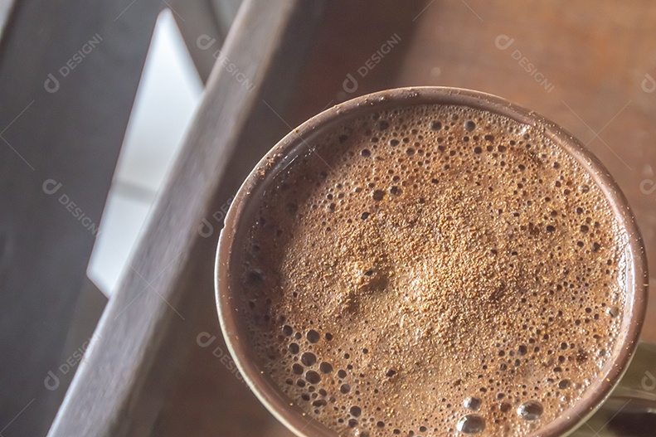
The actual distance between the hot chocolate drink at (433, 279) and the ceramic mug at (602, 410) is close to 5 cm.
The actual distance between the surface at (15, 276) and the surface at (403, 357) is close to 16 cm.
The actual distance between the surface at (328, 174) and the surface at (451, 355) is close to 5 cm.
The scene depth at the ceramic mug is 23 cm.
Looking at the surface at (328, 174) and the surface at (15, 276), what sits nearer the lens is the surface at (328, 174).
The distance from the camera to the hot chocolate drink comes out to 22 cm.
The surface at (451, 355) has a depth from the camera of 21 cm.
